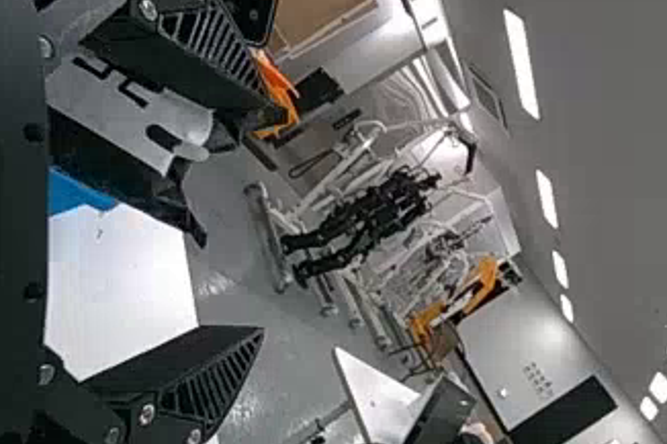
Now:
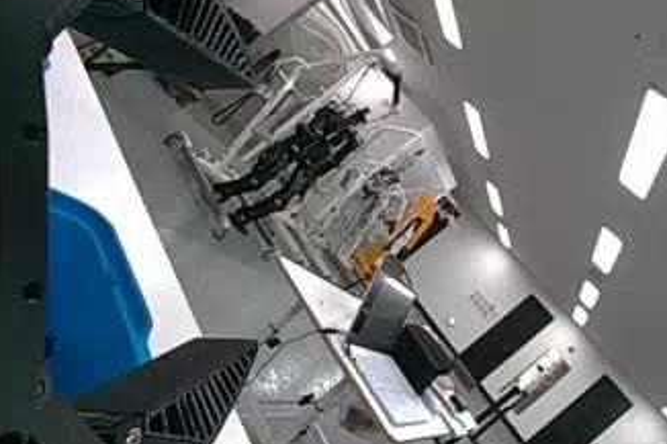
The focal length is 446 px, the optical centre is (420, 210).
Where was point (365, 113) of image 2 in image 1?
[436, 179]
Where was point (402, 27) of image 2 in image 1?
[479, 93]
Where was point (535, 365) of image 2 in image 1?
out of view
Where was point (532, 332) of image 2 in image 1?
[592, 418]
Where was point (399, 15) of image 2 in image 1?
[478, 81]
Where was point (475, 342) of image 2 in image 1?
[527, 420]
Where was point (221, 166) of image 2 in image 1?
[292, 218]
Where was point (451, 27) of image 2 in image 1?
[529, 97]
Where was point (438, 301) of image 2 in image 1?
[491, 370]
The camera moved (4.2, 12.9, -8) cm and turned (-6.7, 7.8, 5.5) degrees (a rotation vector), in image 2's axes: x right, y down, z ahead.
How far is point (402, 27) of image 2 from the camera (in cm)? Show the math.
Same point in image 1: (479, 93)
Lens distortion: small
Corrected for the turn = (479, 93) rotated by (6.7, -7.8, -5.5) degrees = (405, 34)
Disparity in y = 34 - 27 = 7 px, too small to triangulate
Depth ~ 595.7 cm
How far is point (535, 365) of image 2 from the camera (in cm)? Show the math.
Same point in image 1: out of view, so can't triangulate
Depth ~ 814.6 cm
